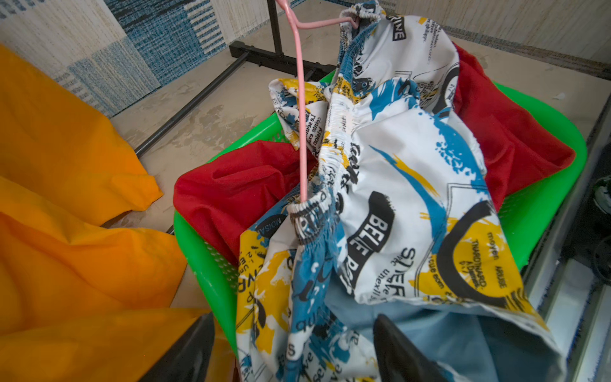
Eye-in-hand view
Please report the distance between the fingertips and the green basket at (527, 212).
20.5 centimeters

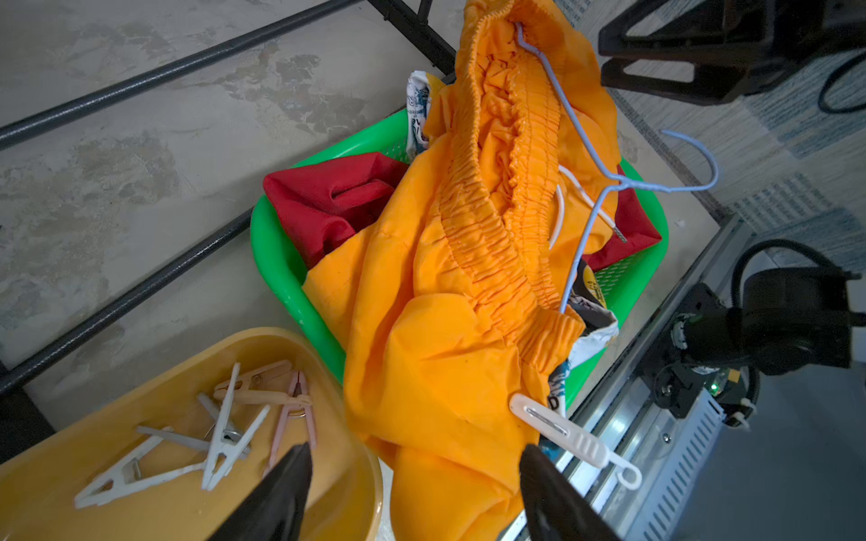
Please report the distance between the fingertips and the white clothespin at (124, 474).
25.2 centimeters

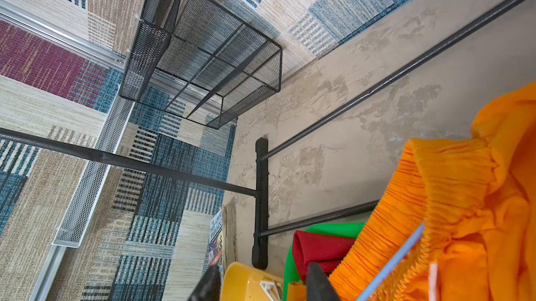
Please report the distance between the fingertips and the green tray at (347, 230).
24.1 centimeters

